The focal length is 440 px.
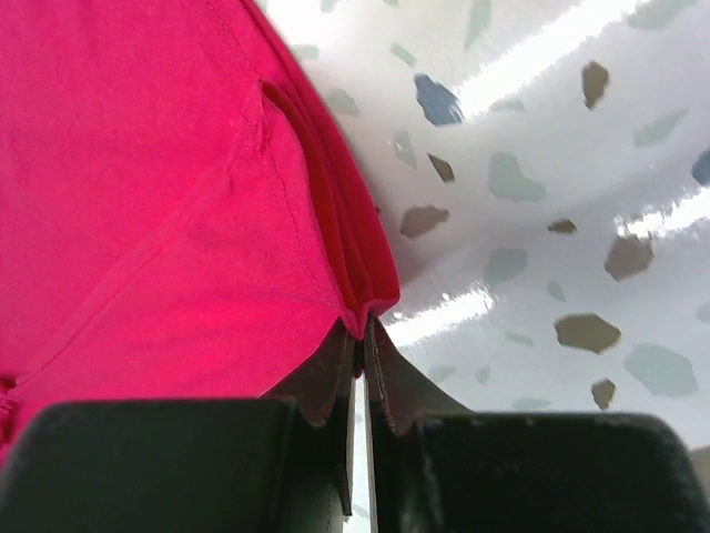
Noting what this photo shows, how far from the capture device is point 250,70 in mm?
179

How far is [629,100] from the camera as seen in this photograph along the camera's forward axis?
130 mm

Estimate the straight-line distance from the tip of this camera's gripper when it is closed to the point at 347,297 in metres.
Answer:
0.021

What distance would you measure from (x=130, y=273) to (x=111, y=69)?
10.5 centimetres

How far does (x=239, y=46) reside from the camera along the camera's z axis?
0.582 feet

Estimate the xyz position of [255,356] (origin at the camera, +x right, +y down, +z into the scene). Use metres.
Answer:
(-0.055, 0.043, 0.224)

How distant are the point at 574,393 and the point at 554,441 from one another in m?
0.156

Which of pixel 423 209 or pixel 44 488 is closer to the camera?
pixel 44 488

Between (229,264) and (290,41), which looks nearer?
(290,41)

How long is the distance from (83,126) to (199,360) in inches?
5.39

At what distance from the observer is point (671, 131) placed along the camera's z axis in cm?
12.8

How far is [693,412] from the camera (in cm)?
15.2

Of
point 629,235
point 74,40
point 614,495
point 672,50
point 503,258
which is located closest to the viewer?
point 614,495

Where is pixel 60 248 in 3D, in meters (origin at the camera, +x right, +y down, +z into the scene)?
(-0.185, -0.015, 0.263)

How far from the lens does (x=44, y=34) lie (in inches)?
8.41

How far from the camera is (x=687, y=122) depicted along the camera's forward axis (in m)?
0.126

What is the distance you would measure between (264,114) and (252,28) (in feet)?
0.109

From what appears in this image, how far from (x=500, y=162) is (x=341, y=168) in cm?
6.1

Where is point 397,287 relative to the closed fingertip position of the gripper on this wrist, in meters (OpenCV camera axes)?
(0.015, -0.012, 0.029)

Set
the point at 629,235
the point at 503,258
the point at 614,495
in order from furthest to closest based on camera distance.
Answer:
the point at 503,258 → the point at 629,235 → the point at 614,495

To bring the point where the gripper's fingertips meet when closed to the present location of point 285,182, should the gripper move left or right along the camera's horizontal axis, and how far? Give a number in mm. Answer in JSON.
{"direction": "left", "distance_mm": 32}

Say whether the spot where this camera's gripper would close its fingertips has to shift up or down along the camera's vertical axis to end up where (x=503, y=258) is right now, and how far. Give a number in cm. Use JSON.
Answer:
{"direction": "up", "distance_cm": 2.4}

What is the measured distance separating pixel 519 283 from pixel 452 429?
141 millimetres

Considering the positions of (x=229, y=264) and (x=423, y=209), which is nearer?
(x=423, y=209)

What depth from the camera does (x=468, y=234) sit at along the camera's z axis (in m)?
0.165

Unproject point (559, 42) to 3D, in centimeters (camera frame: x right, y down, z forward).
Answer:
(6.0, -7.1, 13.2)

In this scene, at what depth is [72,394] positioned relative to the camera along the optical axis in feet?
0.994
